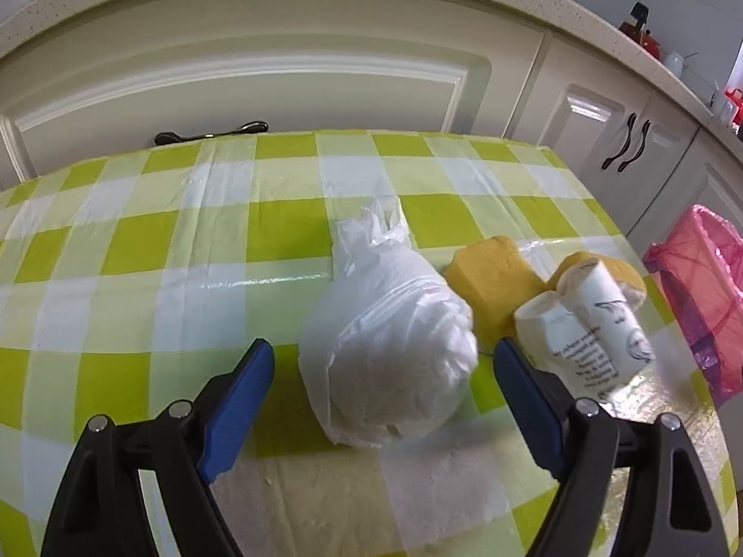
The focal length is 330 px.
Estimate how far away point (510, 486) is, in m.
0.13
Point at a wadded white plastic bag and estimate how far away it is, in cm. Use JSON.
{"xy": [387, 345], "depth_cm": 10.5}
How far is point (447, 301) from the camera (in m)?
0.11
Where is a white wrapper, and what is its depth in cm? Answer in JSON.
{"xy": [580, 333], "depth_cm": 11.7}
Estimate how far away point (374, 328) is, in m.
0.11
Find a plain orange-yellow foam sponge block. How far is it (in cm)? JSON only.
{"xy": [487, 271], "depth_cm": 17.7}
